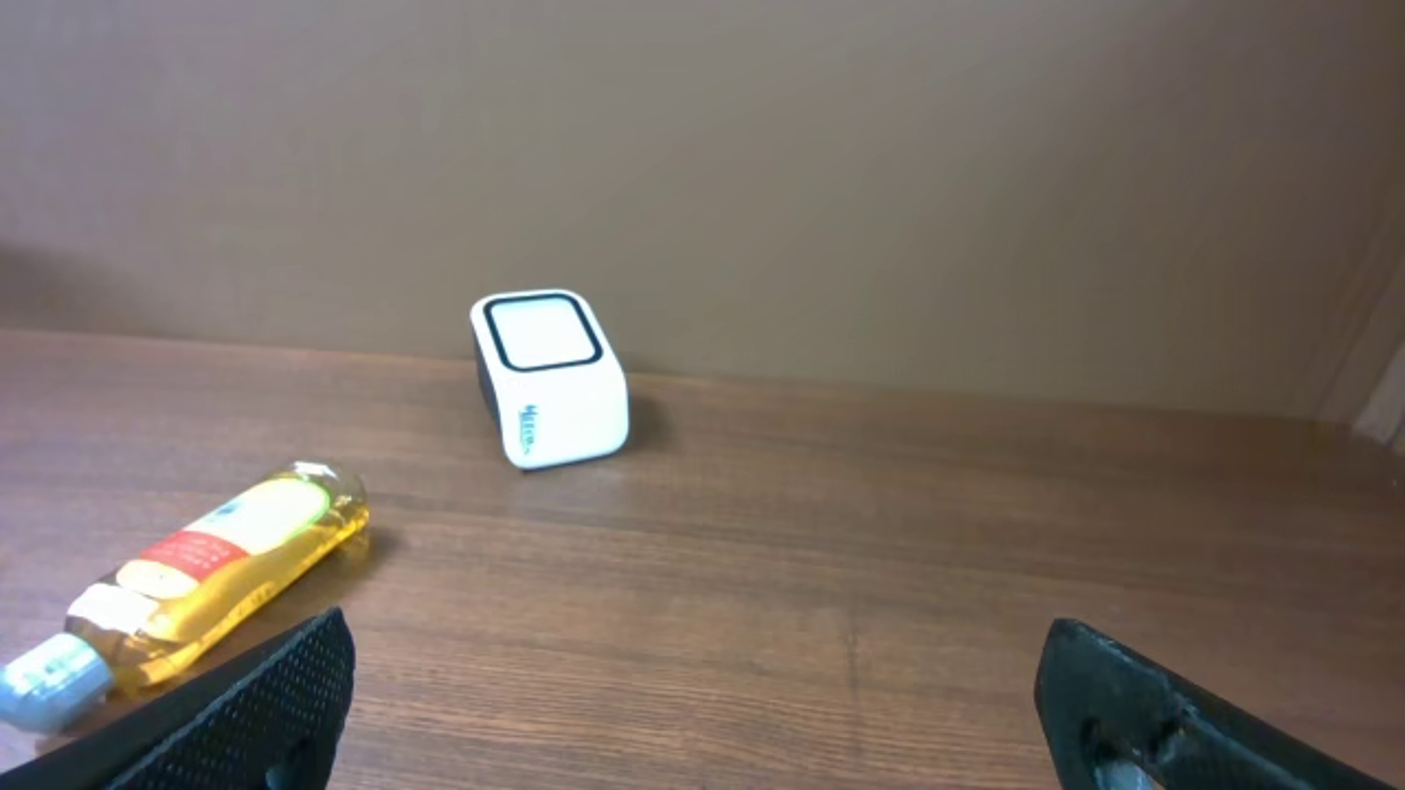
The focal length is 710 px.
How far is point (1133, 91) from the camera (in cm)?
50.2
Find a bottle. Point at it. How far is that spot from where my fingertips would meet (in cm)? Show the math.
Where the fingertips would meet: pixel (694, 653), depth ~ 9.5 cm
Bottle: pixel (159, 611), depth ~ 29.9 cm
Forward = object depth - fingertip depth = 29.9 - 9.5 = 20.4 cm
Right of the fingertips ~ -22.8 cm
Down from the fingertips ~ 5.8 cm
Distance = sqrt(forward**2 + right**2 + down**2) = sqrt(20.4**2 + (-22.8)**2 + 5.8**2) = 31.1 cm
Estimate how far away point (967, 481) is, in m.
0.493
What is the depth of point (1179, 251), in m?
0.550
